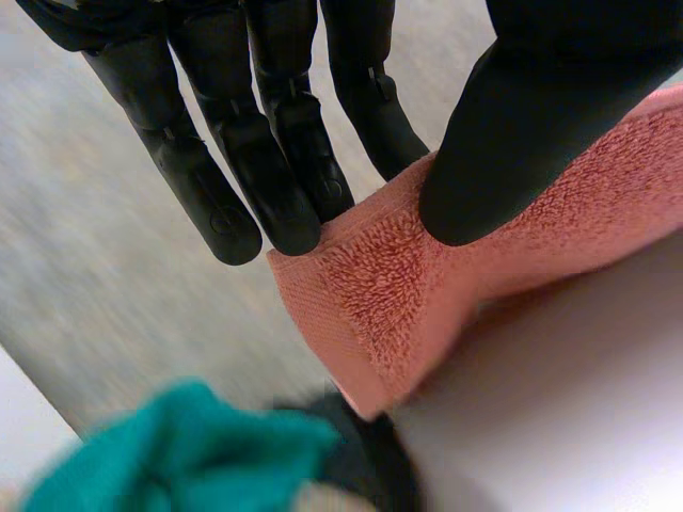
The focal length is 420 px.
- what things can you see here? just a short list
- black robot fingers, a terry towel, a blurry bunched-up item, a blurry dark object, a pale floor
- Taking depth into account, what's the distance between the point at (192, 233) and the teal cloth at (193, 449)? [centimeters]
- approx. 29.8 cm
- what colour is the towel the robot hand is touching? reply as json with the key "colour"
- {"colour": "coral pink"}
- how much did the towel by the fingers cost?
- can't tell from the photo
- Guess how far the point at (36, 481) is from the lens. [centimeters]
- approx. 26.5 cm
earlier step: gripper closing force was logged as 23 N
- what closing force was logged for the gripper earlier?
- the gripper's closing force was logged as 23 N.
